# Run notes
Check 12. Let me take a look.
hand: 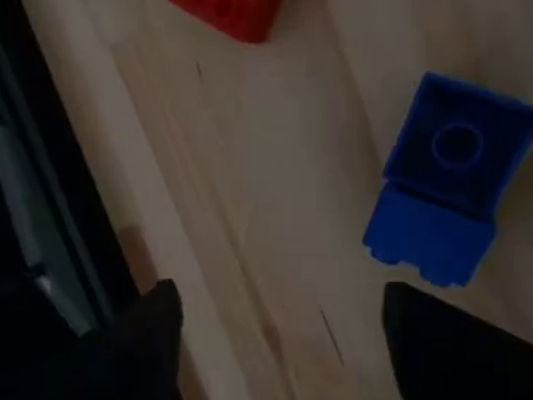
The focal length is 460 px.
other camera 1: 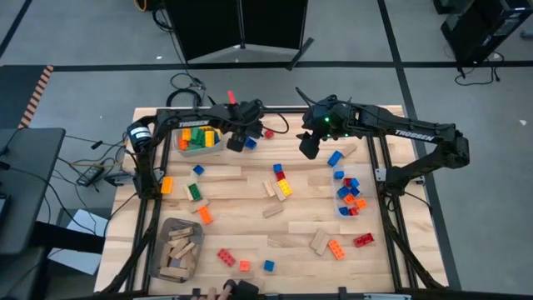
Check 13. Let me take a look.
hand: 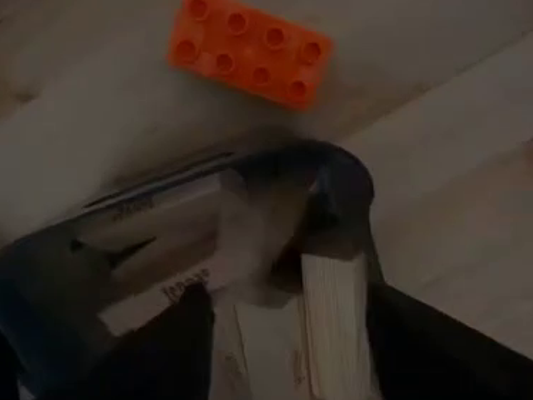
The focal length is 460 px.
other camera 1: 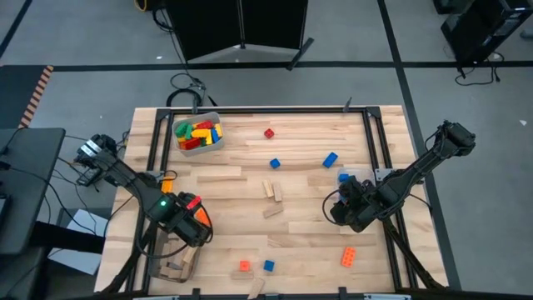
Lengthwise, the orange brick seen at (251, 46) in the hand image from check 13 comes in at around 65 millimeters.
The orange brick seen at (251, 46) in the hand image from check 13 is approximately 31 millimeters in width.
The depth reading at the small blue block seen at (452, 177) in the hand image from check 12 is 126 millimeters.
